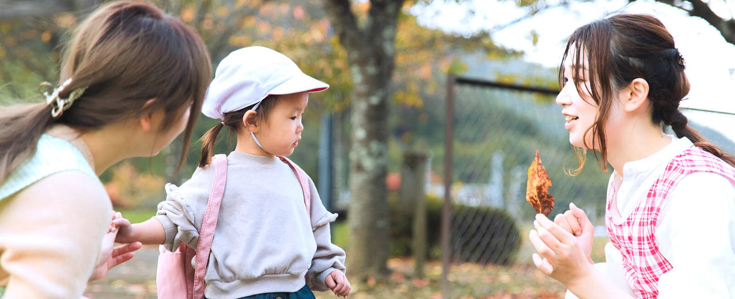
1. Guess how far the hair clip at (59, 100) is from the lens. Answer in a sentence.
The camera sees the hair clip at (59, 100) at a depth of 134 cm.
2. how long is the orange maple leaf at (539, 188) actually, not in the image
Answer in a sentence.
The longest visible dimension of the orange maple leaf at (539, 188) is 13 cm.
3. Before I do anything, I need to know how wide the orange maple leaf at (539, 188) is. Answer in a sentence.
Measured across, the orange maple leaf at (539, 188) comes to 5 cm.
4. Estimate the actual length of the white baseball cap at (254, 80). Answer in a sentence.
Taking its longest dimension, the white baseball cap at (254, 80) measures about 25 cm.
